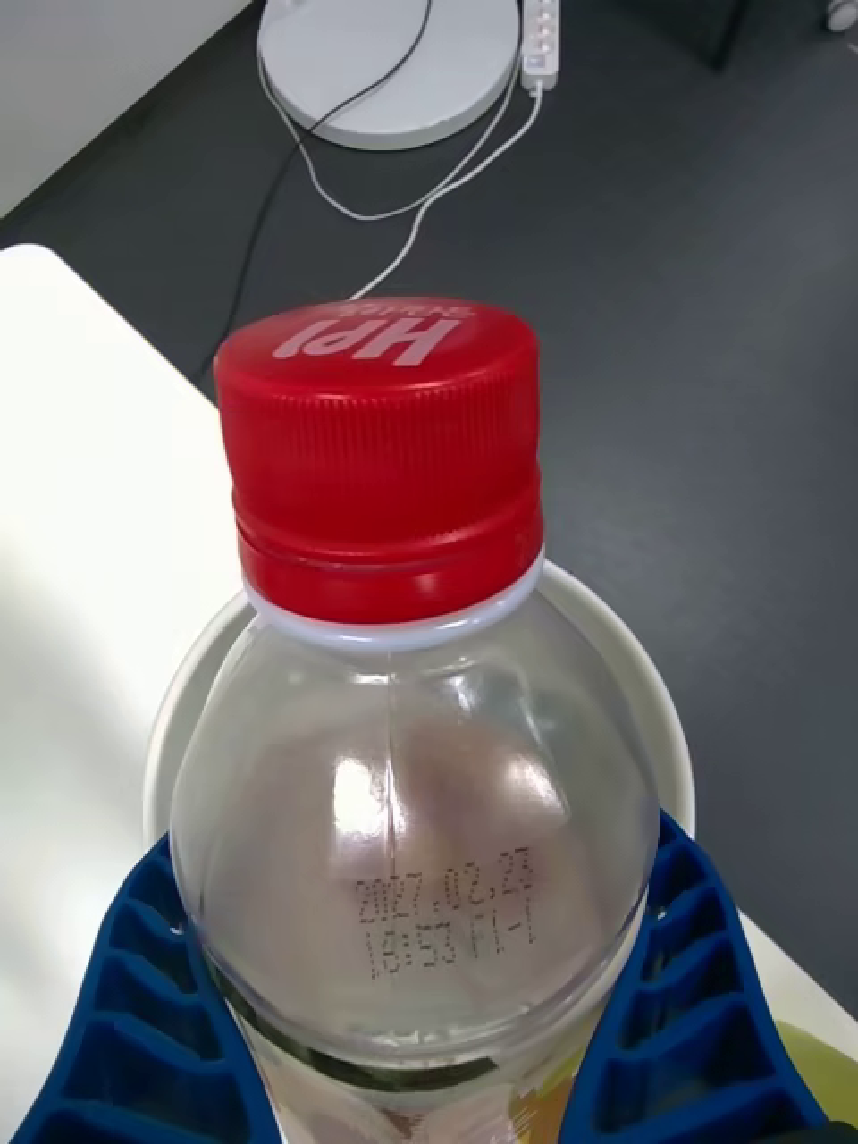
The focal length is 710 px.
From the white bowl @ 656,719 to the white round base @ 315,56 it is 1840 millimetres.
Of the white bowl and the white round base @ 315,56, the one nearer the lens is the white bowl.
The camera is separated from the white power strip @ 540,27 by 1543 millimetres.
